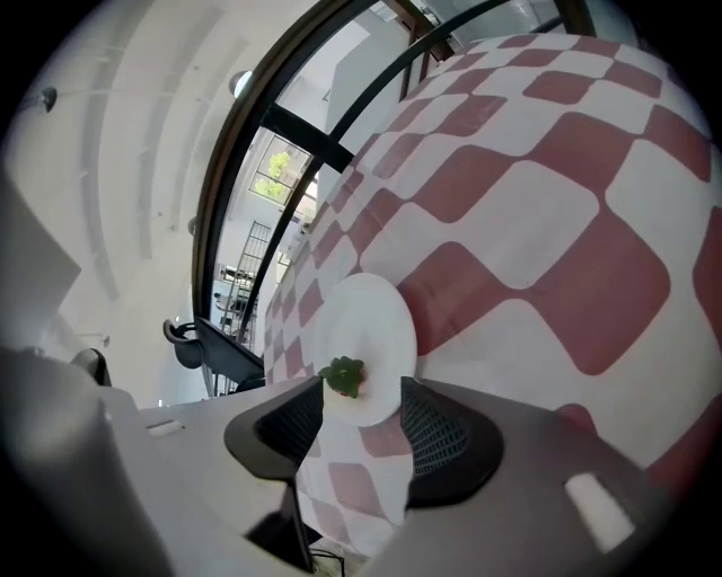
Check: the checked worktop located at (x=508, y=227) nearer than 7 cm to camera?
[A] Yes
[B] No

B

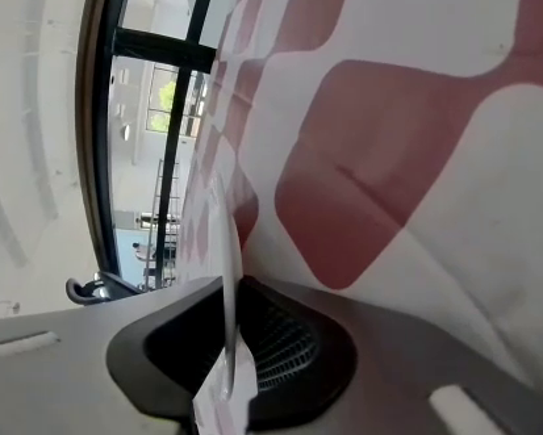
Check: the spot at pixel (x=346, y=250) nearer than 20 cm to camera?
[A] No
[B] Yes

B

